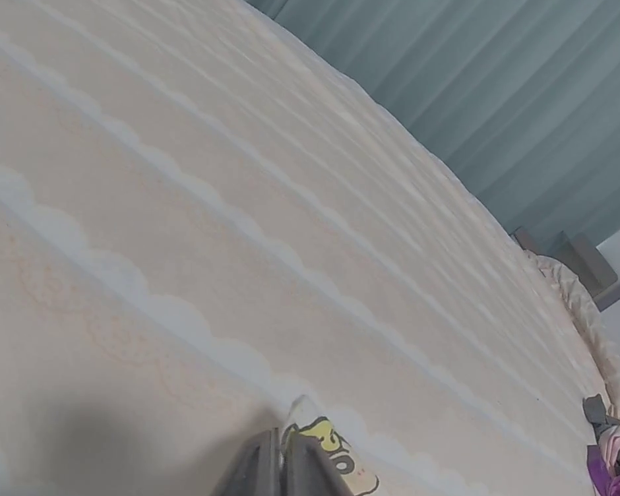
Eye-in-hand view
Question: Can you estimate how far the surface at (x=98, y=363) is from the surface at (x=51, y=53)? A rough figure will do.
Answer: Roughly 0.20 meters.

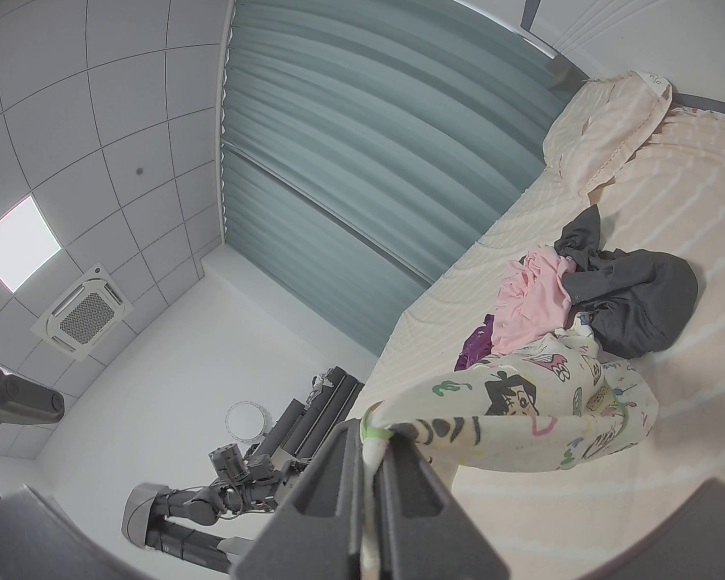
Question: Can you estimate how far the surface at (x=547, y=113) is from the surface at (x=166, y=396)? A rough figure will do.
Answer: Roughly 4.46 meters.

